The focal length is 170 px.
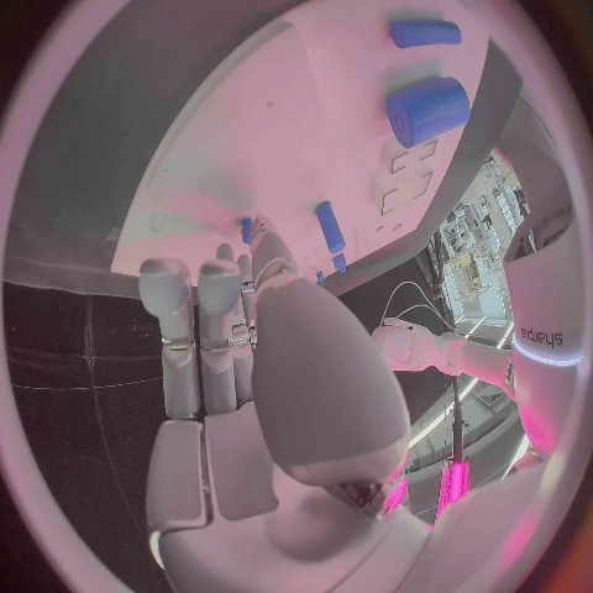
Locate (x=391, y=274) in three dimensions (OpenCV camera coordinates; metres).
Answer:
(0.483, -0.079, 0.717)

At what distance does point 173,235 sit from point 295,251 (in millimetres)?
160

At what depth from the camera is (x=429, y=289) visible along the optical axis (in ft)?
2.17

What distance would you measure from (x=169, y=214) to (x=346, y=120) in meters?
0.15

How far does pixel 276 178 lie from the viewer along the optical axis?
121 mm

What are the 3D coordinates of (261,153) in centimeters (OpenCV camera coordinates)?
(-2.0, -7.8, 9.8)

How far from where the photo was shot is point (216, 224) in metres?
0.14

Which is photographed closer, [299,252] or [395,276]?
[299,252]

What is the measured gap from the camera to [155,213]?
0.350 feet

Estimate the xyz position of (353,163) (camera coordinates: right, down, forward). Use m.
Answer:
(0.058, -0.097, 0.129)

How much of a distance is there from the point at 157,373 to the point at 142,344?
0.396ft

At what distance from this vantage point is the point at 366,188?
0.16m

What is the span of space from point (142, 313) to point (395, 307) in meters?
1.17

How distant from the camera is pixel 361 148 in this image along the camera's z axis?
115mm

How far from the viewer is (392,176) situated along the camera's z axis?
0.439 ft

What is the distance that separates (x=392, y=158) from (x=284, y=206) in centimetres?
11.0

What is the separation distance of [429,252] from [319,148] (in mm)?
897

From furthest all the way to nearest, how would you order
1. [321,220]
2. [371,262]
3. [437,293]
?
[437,293], [371,262], [321,220]

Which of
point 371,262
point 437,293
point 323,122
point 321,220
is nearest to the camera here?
point 323,122

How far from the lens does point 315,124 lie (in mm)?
90

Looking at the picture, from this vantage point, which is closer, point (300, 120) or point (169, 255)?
point (300, 120)

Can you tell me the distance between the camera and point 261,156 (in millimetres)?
100
